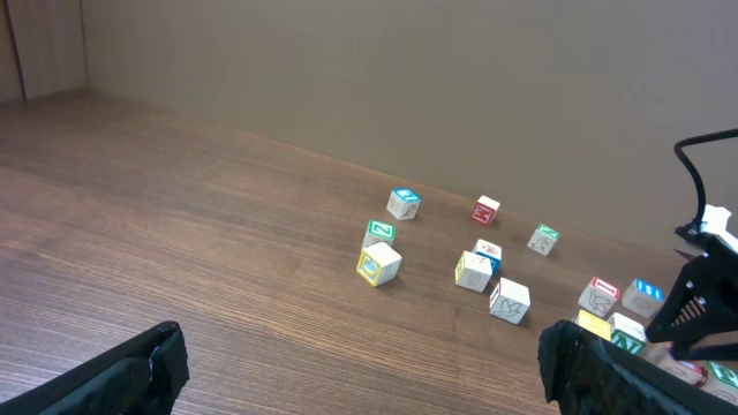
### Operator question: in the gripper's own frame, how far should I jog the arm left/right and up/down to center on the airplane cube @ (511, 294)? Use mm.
right 142 millimeters, then down 171 millimeters

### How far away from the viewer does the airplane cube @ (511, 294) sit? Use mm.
roughly 375 millimeters

